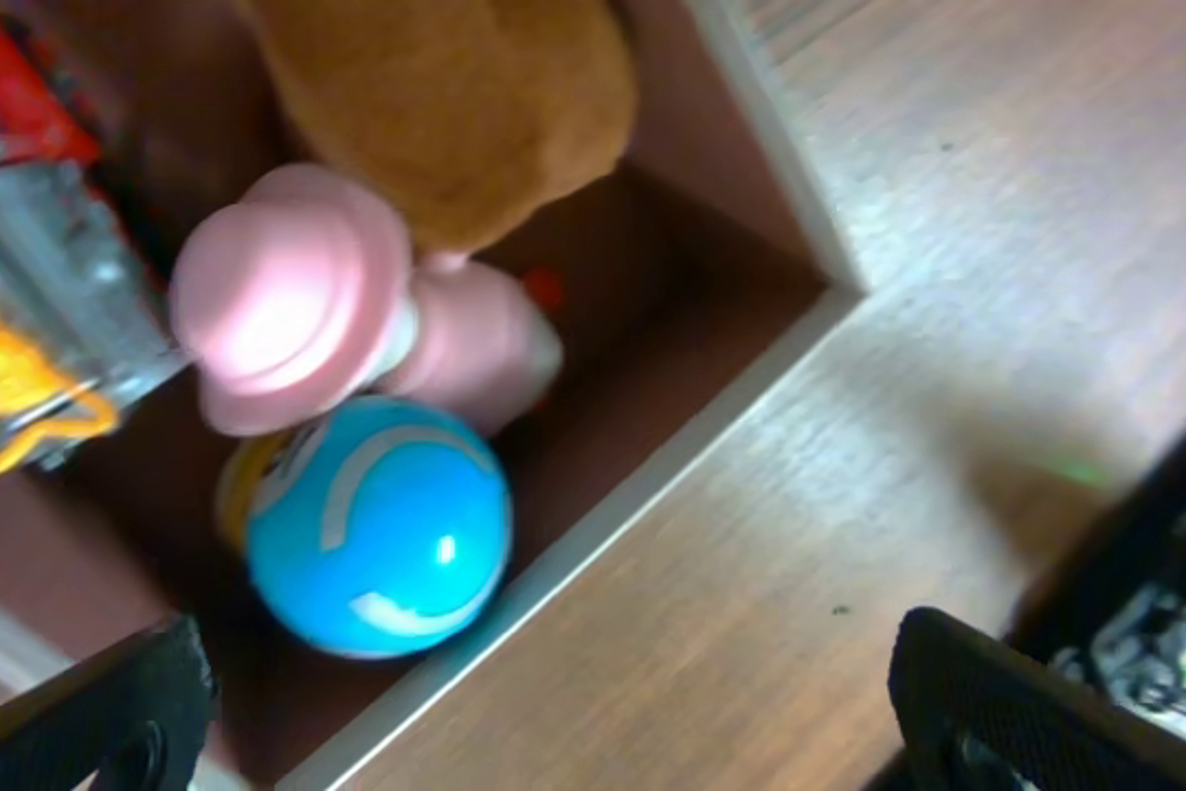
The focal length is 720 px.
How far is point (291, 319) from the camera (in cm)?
15.3
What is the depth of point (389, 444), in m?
0.152
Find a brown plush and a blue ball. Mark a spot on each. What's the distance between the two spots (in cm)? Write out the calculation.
Brown plush: pixel (460, 97), depth ≈ 15.2 cm
Blue ball: pixel (383, 508), depth ≈ 14.5 cm
Gap in the image plane ≈ 8.8 cm
Depth gap = 15.2 - 14.5 = 0.7 cm
Total distance = sqrt(gap in the image plane^2 + depth gap^2) = sqrt(8.8^2 + 0.7^2) = 8.8 cm
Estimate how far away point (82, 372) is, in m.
0.139
